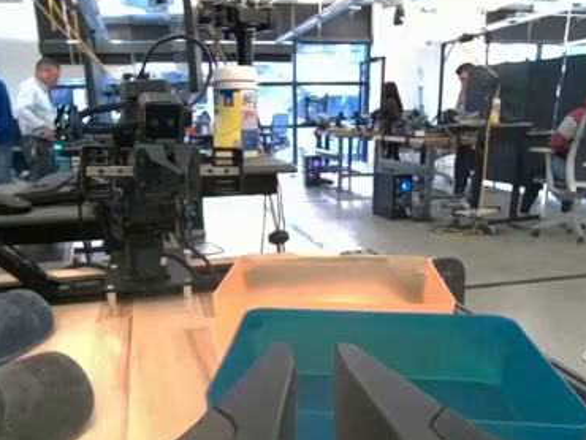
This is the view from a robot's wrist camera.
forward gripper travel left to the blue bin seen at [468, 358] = 33 cm
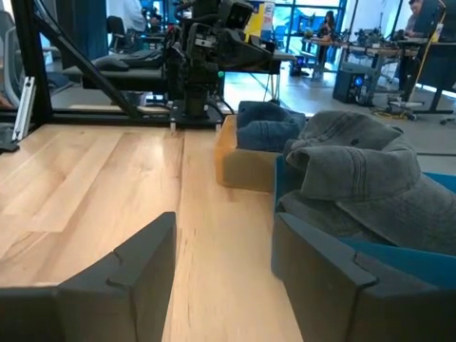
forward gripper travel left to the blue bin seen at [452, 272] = 13 cm
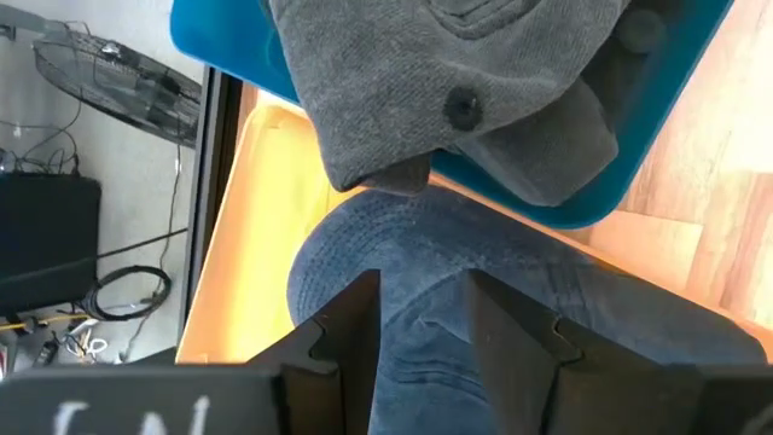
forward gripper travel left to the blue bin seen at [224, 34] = 16 cm
